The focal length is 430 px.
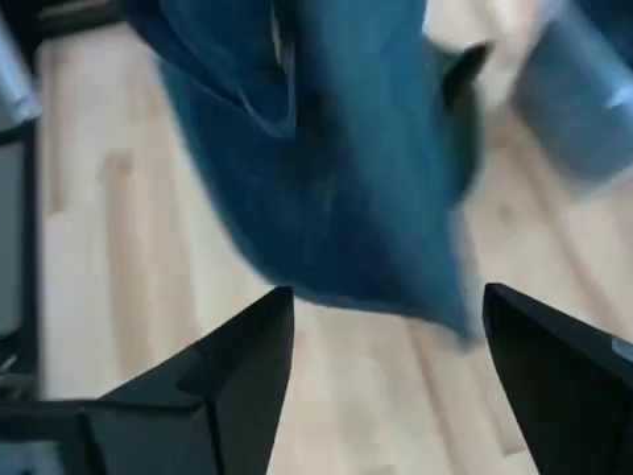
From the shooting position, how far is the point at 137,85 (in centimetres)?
51.0

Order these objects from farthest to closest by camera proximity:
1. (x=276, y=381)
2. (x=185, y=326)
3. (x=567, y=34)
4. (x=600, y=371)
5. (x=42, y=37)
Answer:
(x=42, y=37) → (x=185, y=326) → (x=567, y=34) → (x=276, y=381) → (x=600, y=371)

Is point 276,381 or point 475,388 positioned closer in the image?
point 276,381

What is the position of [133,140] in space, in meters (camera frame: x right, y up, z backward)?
(-0.196, 0.105, -0.483)

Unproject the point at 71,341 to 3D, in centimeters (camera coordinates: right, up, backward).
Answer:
(-22.0, -9.4, -40.8)

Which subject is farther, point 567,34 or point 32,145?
point 32,145

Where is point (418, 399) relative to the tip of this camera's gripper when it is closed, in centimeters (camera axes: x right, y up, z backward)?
(6.6, -11.8, -24.7)

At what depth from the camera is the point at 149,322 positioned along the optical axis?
0.406 m

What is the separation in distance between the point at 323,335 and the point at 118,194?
25.9cm

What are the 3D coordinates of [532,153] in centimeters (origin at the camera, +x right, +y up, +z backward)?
(22.3, 8.7, -42.3)

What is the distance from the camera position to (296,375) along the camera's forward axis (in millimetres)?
374

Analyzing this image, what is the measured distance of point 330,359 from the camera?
0.375 meters

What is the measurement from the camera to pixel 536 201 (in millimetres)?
405

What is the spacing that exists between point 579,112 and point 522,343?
0.333 metres

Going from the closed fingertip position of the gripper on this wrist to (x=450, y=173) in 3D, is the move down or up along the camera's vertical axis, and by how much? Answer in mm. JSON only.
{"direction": "up", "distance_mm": 79}

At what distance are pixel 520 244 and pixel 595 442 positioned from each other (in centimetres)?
36.2

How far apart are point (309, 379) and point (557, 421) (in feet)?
1.035

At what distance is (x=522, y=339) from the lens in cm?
8.3

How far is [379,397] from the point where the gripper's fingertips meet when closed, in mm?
279

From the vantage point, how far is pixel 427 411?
1.150 ft

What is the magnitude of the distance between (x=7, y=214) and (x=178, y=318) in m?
0.222

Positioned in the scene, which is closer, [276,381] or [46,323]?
[276,381]

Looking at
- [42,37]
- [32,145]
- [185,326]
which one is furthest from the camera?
[42,37]

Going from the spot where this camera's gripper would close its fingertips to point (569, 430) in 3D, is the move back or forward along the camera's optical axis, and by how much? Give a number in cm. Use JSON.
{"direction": "back", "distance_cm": 3.9}

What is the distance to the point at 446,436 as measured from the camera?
34.2 cm

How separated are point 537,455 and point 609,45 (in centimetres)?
39.3

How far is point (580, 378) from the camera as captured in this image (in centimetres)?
6.5
